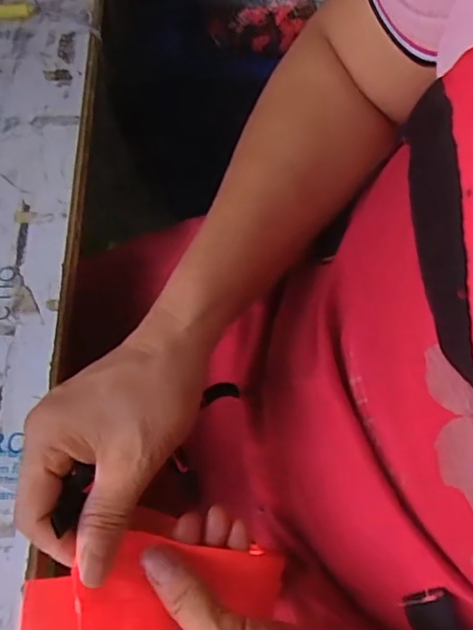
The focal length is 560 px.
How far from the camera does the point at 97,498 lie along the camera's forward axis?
260mm

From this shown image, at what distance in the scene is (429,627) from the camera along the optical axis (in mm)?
281

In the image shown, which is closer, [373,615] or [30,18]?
[373,615]

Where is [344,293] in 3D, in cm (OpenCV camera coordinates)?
(6.1, -1.2, 32.1)

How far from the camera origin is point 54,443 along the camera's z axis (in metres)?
0.256

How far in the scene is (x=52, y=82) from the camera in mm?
475

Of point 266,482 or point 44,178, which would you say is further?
point 44,178

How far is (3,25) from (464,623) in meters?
0.559

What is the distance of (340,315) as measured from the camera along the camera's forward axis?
31.7cm

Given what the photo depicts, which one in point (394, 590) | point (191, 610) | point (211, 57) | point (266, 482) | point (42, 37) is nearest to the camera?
point (191, 610)

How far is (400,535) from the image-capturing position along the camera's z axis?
0.280 meters

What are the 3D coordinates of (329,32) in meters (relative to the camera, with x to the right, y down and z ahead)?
(0.056, -0.170, 0.345)

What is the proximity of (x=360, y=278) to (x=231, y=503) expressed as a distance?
7.31 inches

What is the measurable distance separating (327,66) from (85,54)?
0.251 m

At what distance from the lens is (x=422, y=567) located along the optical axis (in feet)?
0.900

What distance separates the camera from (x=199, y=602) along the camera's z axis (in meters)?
0.261

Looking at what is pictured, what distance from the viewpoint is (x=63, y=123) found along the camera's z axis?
0.457 m

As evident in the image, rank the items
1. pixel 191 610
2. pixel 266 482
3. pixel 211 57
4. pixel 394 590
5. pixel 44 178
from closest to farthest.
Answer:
pixel 191 610, pixel 394 590, pixel 266 482, pixel 44 178, pixel 211 57

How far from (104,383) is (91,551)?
77mm

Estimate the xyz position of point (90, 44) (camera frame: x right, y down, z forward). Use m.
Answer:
(-0.129, -0.239, 0.498)

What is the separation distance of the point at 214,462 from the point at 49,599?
16.8 centimetres

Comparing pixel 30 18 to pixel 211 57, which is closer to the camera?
pixel 30 18
